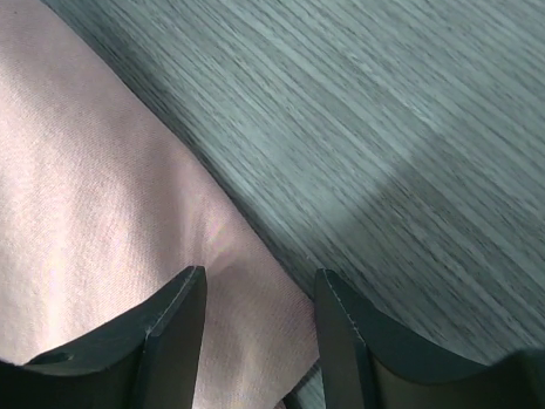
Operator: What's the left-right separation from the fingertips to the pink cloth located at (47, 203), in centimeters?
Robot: 7.1 to the left
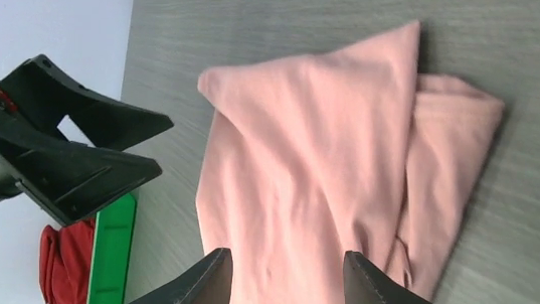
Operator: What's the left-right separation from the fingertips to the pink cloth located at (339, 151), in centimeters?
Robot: 3.1 to the right
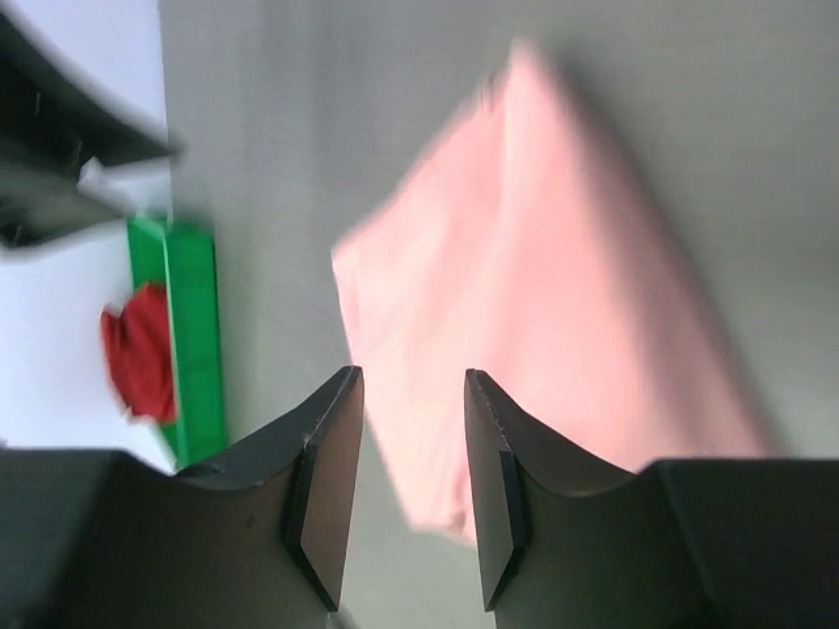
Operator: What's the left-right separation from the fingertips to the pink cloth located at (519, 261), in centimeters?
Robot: 4.6 to the right
